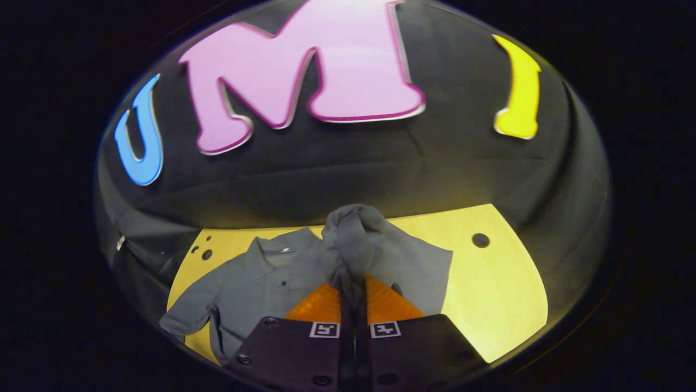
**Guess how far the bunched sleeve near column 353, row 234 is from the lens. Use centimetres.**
Approximately 14.8 centimetres.

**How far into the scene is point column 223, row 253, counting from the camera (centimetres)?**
Point column 223, row 253 sits about 43.8 centimetres away.

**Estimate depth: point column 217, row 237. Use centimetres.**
Estimated at 50.5 centimetres.

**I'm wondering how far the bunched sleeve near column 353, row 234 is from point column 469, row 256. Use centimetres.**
Best guess: 34.7 centimetres.

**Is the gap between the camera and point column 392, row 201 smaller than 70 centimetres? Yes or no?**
Yes

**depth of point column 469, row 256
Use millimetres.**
Roughly 319 millimetres.

